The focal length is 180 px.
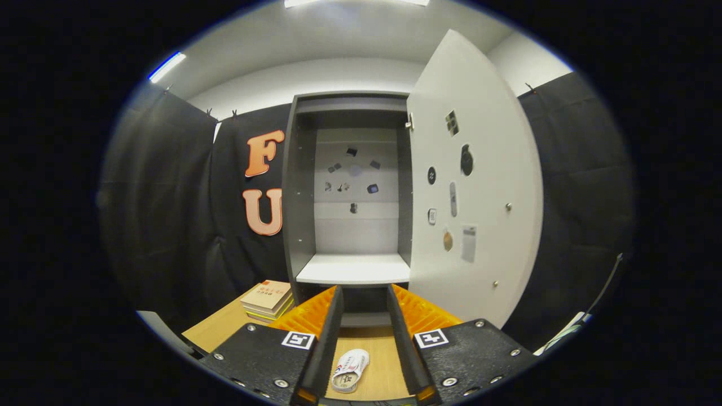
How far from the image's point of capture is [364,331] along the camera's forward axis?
0.540 meters

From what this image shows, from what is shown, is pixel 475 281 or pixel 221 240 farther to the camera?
pixel 221 240

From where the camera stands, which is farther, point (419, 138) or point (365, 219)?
point (365, 219)

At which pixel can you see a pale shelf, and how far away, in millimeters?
[354, 269], 537 millimeters

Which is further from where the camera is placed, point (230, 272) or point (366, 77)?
point (366, 77)

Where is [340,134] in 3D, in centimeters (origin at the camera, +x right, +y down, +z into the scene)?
(-10.7, -36.9, 71.8)

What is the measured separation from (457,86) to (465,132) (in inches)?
4.18

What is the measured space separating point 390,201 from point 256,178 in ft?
2.496

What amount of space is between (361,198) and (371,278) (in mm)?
370

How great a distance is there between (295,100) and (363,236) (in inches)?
24.71

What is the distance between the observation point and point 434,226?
1.186 feet

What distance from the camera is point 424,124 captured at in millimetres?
387

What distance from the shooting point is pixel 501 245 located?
0.172m

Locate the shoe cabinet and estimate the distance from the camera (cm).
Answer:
[352,186], 72.2 cm

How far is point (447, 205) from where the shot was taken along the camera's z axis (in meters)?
0.314

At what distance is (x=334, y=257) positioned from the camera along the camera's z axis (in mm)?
651

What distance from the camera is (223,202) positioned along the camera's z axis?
2.918ft

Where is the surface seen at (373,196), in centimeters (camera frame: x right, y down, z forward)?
(2.9, -6.3, 72.5)

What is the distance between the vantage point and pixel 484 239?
207 millimetres

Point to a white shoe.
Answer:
[350, 369]
